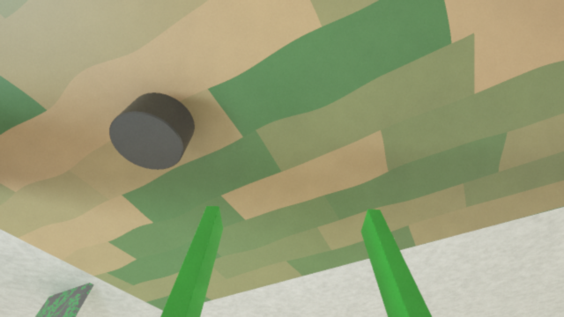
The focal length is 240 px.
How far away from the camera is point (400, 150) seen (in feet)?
0.623

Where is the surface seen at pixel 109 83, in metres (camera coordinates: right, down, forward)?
(-0.108, -0.047, 0.153)

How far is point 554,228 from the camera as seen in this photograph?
1.679m

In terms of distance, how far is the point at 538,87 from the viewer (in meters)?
0.161

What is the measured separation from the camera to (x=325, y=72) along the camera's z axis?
0.152 metres

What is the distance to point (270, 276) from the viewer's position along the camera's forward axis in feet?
0.998

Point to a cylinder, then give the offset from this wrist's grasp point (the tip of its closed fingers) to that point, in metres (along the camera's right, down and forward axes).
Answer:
[152, 131], offset (-0.081, -0.045, 0.024)

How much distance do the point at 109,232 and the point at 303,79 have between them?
241 millimetres

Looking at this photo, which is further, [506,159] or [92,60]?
[506,159]

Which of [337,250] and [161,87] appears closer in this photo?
[161,87]

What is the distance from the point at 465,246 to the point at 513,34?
2.175 metres

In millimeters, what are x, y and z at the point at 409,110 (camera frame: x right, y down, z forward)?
(88, -33, 169)

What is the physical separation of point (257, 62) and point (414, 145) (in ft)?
0.434

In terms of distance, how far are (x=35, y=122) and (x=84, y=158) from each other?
3.6cm

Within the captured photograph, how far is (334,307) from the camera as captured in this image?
2.394 m

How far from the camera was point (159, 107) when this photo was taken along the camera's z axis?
0.144 meters

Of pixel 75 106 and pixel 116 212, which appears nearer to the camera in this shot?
pixel 75 106

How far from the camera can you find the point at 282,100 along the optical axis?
6.40 inches
